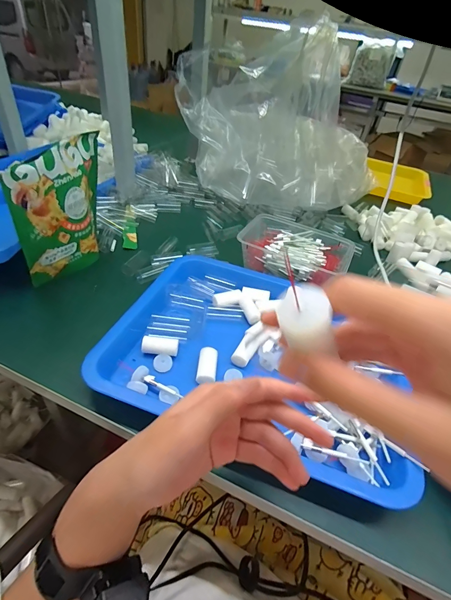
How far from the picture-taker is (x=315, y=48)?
0.65m

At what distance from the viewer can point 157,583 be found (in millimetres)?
377

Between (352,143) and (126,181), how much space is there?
473mm

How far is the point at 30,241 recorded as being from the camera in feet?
1.30

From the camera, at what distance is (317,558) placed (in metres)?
0.43

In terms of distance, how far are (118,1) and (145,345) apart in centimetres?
55.8

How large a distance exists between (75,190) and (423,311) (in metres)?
0.44

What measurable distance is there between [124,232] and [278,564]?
559mm

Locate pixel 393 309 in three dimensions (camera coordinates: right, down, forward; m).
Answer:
(0.061, 0.004, 0.117)

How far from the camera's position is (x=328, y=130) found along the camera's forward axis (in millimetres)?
677

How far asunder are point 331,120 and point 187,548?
0.79 m

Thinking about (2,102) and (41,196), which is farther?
(2,102)

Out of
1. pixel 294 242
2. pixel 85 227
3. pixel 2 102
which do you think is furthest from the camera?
pixel 2 102

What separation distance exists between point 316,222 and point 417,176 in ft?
1.83

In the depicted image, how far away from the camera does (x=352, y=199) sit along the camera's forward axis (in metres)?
0.77

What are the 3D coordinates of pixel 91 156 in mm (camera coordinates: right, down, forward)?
(-195, -209, 467)

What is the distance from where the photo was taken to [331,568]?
16.65 inches

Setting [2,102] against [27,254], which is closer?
[27,254]

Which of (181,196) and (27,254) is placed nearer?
(27,254)

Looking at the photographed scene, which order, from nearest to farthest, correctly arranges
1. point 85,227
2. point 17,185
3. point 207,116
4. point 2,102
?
point 17,185
point 85,227
point 207,116
point 2,102

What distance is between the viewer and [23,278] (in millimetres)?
437

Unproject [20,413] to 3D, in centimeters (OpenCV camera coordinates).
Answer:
(-48.6, 26.9, 76.2)

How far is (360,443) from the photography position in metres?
0.30
